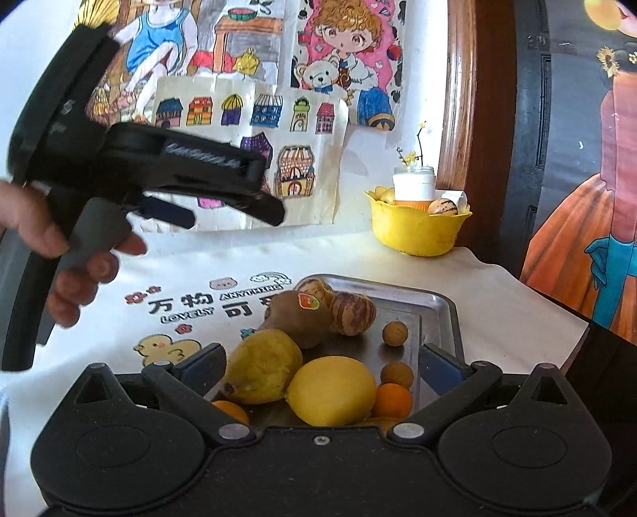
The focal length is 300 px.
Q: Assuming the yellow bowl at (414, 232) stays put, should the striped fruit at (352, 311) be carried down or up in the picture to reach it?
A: Up
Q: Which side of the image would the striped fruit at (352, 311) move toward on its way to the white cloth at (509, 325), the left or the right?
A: Right
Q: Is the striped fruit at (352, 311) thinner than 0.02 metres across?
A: Nope
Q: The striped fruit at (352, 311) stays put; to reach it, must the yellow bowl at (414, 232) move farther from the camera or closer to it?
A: Closer
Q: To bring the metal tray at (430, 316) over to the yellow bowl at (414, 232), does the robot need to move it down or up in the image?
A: Up
